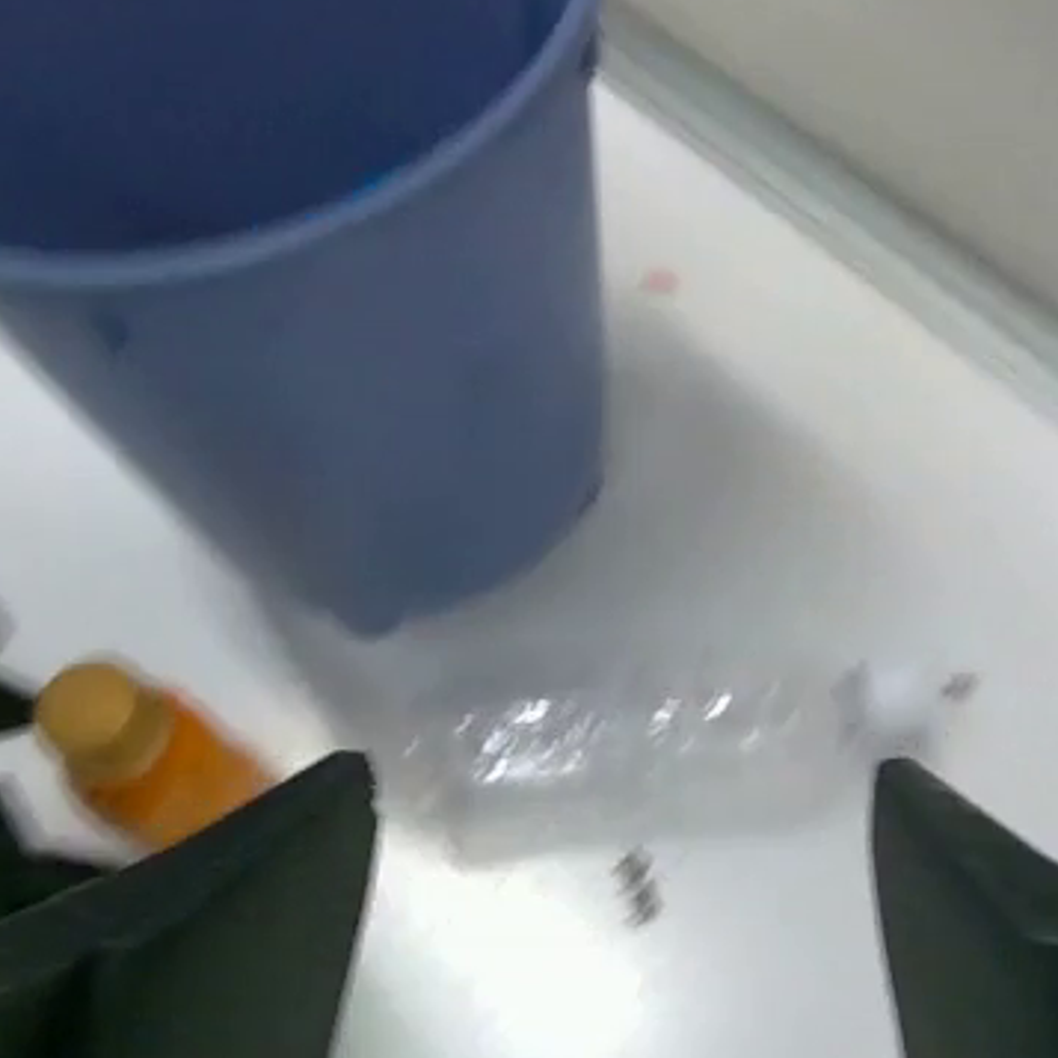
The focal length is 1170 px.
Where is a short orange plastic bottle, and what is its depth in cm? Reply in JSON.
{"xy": [146, 760], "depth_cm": 42.4}
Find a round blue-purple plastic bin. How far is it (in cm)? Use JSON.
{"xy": [259, 179], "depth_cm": 52.4}
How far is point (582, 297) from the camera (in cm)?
42.1
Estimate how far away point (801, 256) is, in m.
0.634
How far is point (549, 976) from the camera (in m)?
0.477
